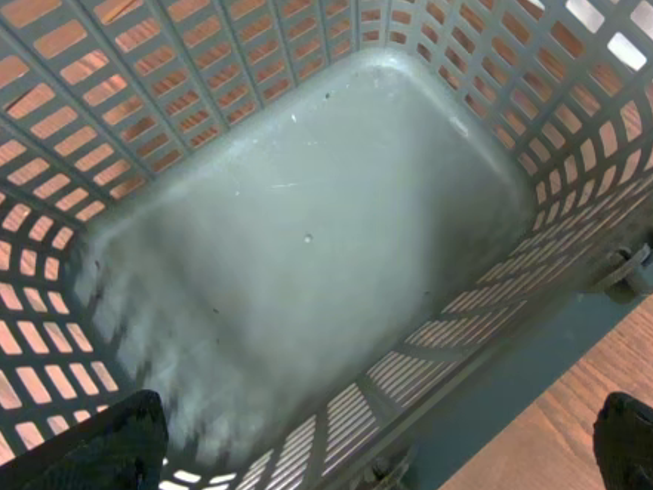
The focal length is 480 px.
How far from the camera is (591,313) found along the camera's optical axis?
138mm

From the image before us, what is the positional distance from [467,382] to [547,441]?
30.3 centimetres

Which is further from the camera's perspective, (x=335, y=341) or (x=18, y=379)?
(x=335, y=341)

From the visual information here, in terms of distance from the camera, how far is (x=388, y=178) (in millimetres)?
414

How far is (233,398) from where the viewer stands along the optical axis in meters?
0.38

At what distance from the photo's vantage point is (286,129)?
0.43 meters

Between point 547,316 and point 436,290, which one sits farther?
point 436,290

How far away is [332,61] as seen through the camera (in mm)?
428

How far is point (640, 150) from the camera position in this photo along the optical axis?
271 millimetres

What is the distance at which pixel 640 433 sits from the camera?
73 millimetres

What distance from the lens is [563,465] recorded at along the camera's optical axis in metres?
0.37

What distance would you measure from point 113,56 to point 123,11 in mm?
26

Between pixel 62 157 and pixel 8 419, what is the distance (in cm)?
16.6

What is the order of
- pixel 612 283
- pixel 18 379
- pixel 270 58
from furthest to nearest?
pixel 270 58 > pixel 18 379 > pixel 612 283

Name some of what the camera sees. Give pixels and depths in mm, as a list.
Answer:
- grey basket [314, 236]: 405 mm

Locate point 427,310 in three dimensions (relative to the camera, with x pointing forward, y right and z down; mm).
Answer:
(384, 82, 53)

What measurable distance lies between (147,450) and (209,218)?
327 mm

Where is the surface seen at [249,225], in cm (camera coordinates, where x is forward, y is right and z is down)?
(41.0, -6.3, -1.6)
